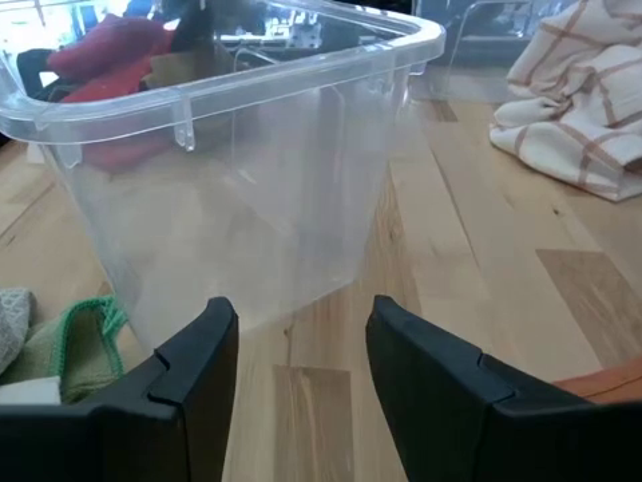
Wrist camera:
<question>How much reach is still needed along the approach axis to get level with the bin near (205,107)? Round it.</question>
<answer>5 cm along the approach axis.</answer>
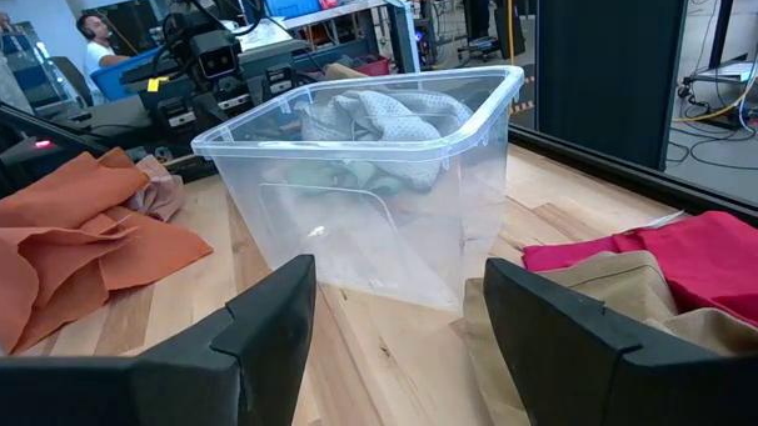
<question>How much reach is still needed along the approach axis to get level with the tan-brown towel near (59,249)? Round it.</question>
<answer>28 cm along the approach axis.</answer>
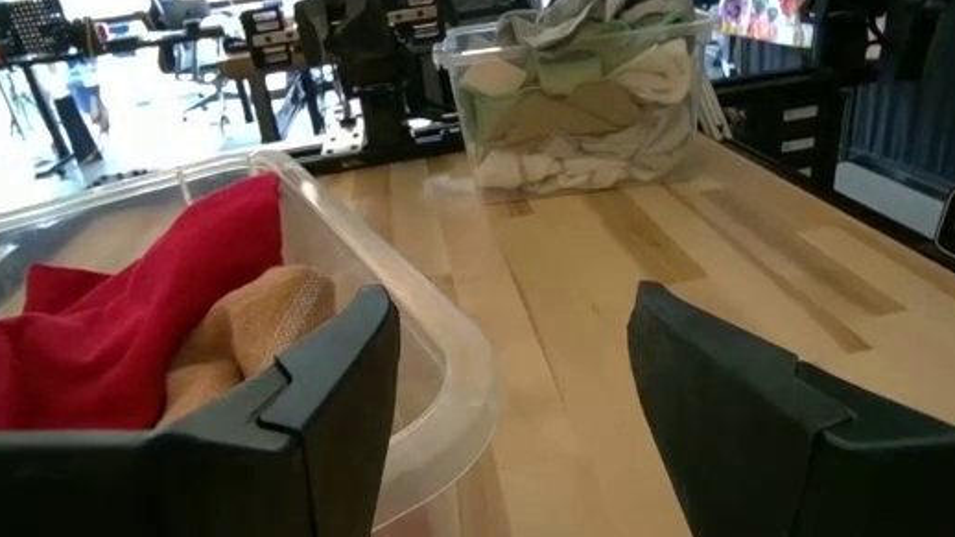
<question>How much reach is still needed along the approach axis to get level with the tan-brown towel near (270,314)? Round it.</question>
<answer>11 cm along the approach axis.</answer>
